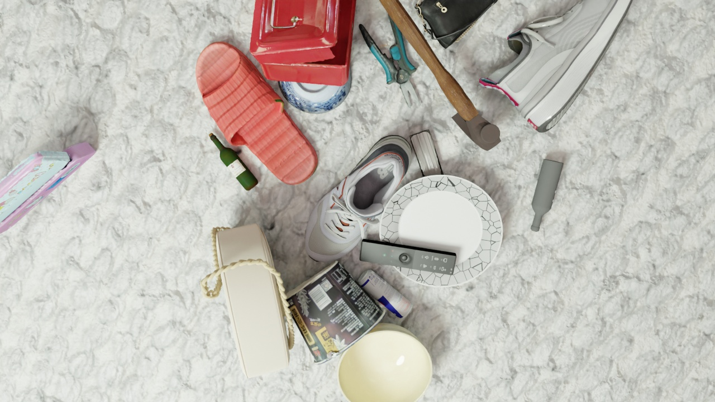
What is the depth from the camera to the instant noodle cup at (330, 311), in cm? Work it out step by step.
Edge pixels: (312, 356), (383, 309)
True span parallel to the image plane ≈ 13.2 cm
Apparent span = √((383 − 312)² + (356 − 309)²) = 85 px
Focal length ≈ 510 px
Distance = focal length × true span / apparent span = 510 × 13.2 / 85 = 79.2 cm
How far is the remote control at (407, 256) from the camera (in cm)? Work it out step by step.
Edge pixels: (360, 250), (455, 264)
True span parallel to the image plane ≈ 15.2 cm
Apparent span = √((455 − 360)² + (264 − 250)²) = 96 px
Distance = focal length × true span / apparent span = 510 × 15.2 / 96 = 80.8 cm
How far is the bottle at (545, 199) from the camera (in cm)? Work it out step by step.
Edge pixels: (553, 160), (534, 231)
True span parallel to the image plane ≈ 11.4 cm
Apparent span = √((553 − 534)² + (231 − 160)²) = 73 px
Distance = focal length × true span / apparent span = 510 × 11.4 / 73 = 79.6 cm
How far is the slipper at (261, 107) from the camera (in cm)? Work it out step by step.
Edge pixels: (206, 47), (297, 184)
True span parallel to the image plane ≈ 24.8 cm
Apparent span = √((297 − 206)² + (184 − 47)²) = 164 px
Distance = focal length × true span / apparent span = 510 × 24.8 / 164 = 77.1 cm
